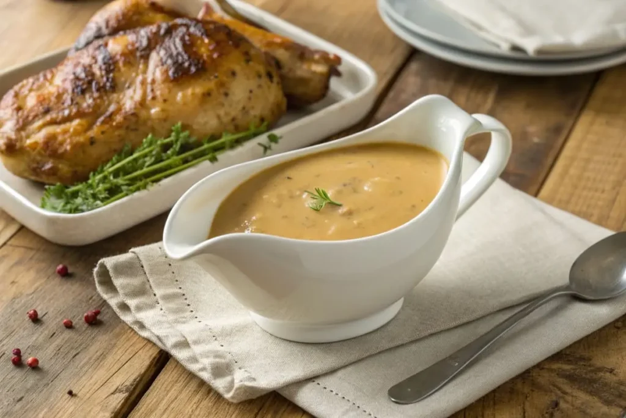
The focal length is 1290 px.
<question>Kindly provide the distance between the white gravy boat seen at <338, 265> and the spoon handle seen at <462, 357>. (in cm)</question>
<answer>8.5 centimetres</answer>
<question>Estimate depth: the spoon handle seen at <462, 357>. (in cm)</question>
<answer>66.8 centimetres</answer>
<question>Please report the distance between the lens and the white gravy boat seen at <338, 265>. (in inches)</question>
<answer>25.2 inches</answer>
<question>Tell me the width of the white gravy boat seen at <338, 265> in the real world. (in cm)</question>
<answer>9.9 centimetres</answer>
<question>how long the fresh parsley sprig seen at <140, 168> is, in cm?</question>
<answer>14.9 centimetres</answer>
